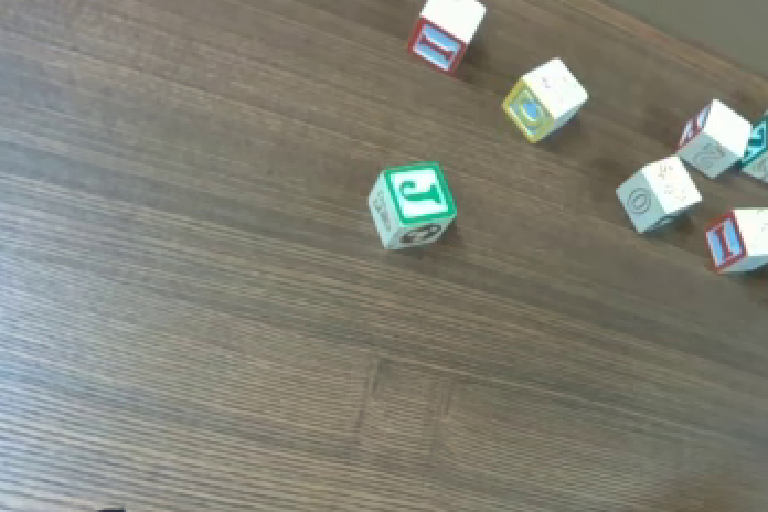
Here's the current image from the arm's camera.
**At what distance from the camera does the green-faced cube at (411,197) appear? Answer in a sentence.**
The green-faced cube at (411,197) has a depth from the camera of 33.5 cm.

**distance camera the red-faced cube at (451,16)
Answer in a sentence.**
In this image, the depth of the red-faced cube at (451,16) is roughly 38.2 cm.

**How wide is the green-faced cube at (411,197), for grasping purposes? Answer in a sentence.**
The estimated width of the green-faced cube at (411,197) is 3.8 cm.

